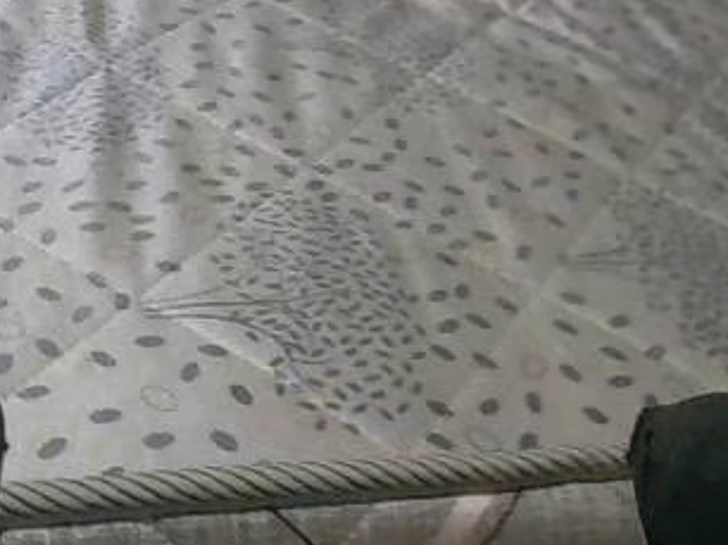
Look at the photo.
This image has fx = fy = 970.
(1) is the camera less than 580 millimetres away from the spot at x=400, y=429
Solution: yep
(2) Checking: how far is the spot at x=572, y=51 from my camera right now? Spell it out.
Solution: five hundred nine millimetres
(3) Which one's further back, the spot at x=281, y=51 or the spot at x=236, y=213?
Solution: the spot at x=281, y=51
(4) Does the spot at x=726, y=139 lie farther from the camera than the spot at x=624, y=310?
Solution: yep
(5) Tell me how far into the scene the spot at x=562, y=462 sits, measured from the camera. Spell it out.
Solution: two hundred ninety-one millimetres
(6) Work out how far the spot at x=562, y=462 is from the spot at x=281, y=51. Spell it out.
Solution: two hundred thirty-five millimetres
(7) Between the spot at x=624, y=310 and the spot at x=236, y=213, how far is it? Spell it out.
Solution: one hundred forty-two millimetres
